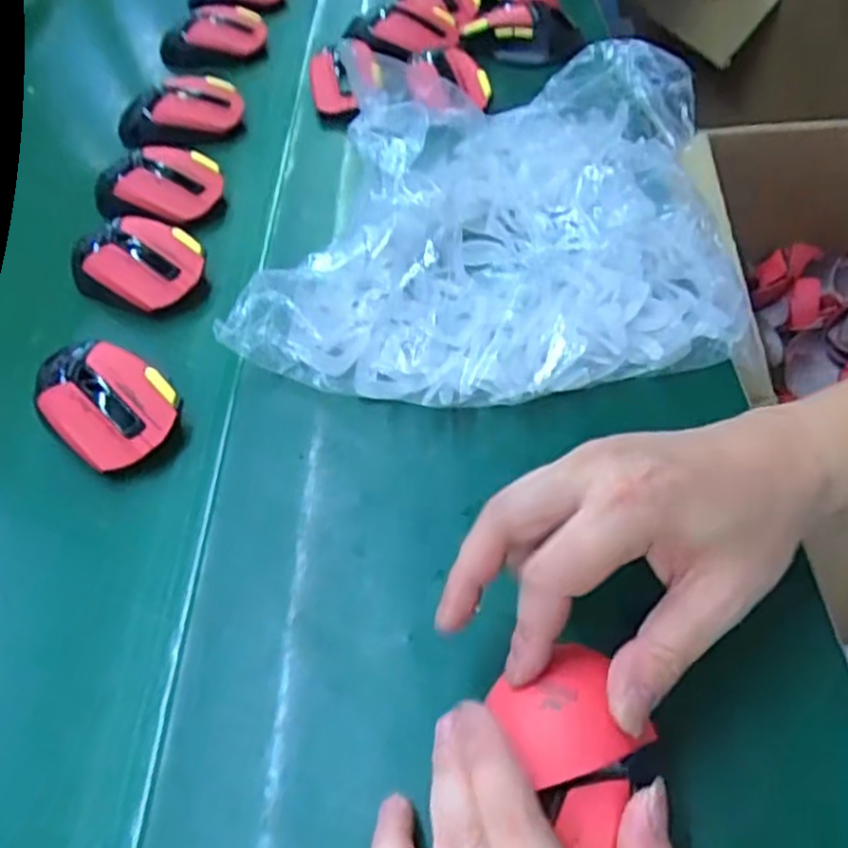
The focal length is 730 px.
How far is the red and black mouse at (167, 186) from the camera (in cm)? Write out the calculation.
Edges: (96, 181), (224, 196)
Actual size ≈ 10.7 cm
Size in pixels = √((224 − 96)² + (196 − 181)²) = 129 px
Depth = focal length × actual size / size in pixels = 730 × 10.7 / 129 = 60.6 cm
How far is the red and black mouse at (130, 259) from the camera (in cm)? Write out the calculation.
Edges: (70, 263), (205, 263)
Actual size ≈ 9.9 cm
Size in pixels = 205 − 70 = 135 px
Depth = focal length × actual size / size in pixels = 730 × 9.9 / 135 = 53.5 cm
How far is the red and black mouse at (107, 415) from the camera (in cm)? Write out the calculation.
Edges: (56, 351), (155, 451)
Actual size ≈ 8.5 cm
Size in pixels = √((155 − 56)² + (451 − 351)²) = 141 px
Depth = focal length × actual size / size in pixels = 730 × 8.5 / 141 = 44.0 cm
